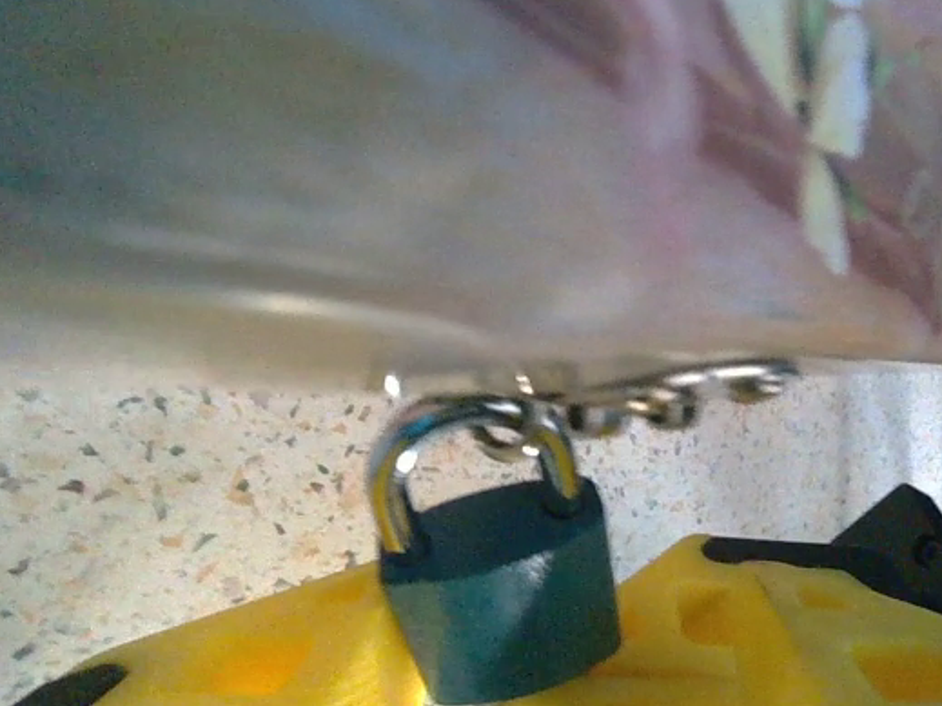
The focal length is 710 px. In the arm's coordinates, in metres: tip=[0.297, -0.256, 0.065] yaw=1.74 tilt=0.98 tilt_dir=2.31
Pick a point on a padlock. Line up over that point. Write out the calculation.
Padlock: at (505, 601)
Where the gripper would land: (352, 525)
Gap right in the picture ≈ -0.020 m (measured parallel to the ground, though from here the point appears right of the landing spot)
Gap up in the picture ≈ 0.007 m (measured parallel to the ground, though from here the point appears below the landing spot)
Picture right, in the arm's axes = (cos(yaw), sin(yaw)) = (cos(1.74), sin(1.74)) = (-0.168, 0.986)
Picture up, in the arm's axes = (-sin(yaw), cos(yaw)) = (-0.986, -0.168)
Move = gap right × picture right + gap up × picture up = -0.020 × (-0.168, 0.986) + 0.007 × (-0.986, -0.168) = (-0.004, -0.021) m
Goal = tip + move = (0.297, -0.256) + (-0.004, -0.021) = (0.293, -0.277) m
Length of the move = √((-0.004)² + (-0.021)²) = 0.021 m
Lined up to begin with (within 0.02 m)? 0.021 ≥ 0.02, so no
